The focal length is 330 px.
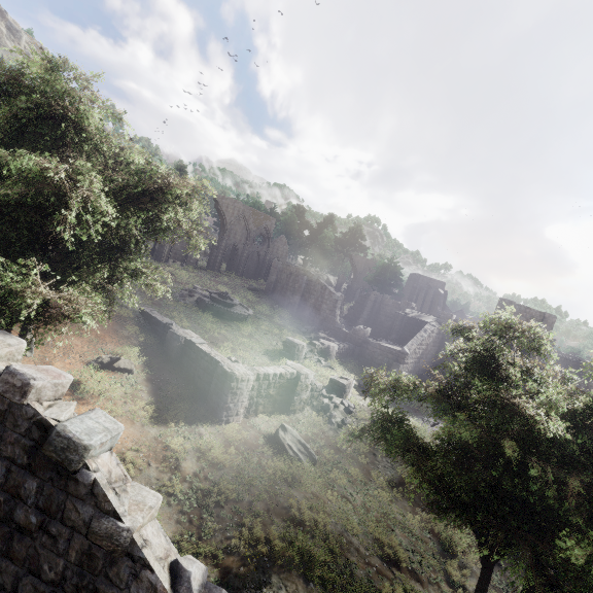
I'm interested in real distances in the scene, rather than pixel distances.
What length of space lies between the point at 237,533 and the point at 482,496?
280 inches

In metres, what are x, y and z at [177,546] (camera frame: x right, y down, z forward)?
(-3.17, 6.70, 9.12)

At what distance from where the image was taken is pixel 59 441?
526 centimetres

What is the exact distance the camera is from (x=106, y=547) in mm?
5142

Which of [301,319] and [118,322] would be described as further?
[301,319]

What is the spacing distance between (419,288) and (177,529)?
2099 inches

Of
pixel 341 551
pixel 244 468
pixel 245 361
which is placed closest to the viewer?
pixel 341 551

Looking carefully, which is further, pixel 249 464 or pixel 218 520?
pixel 249 464

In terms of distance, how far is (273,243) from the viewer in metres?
49.6

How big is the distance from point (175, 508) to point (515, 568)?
8.95 meters

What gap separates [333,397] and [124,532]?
55.7 feet

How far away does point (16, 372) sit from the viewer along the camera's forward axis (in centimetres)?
556

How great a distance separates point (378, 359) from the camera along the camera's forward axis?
32.1 metres

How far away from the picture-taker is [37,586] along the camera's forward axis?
5395 millimetres

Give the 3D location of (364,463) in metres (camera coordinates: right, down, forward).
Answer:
(3.53, 8.57, 16.97)

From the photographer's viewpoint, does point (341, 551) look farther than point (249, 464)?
No

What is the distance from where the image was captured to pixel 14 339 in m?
6.38

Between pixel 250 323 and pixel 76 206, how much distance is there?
23.7 m

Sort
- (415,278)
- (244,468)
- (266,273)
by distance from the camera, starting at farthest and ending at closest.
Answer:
1. (415,278)
2. (266,273)
3. (244,468)

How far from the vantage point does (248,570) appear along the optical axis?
30.7 ft

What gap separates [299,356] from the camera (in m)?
26.3

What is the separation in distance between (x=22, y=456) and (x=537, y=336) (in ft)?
35.5

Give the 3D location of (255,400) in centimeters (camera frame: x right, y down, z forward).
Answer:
(-201, 525, 1674)
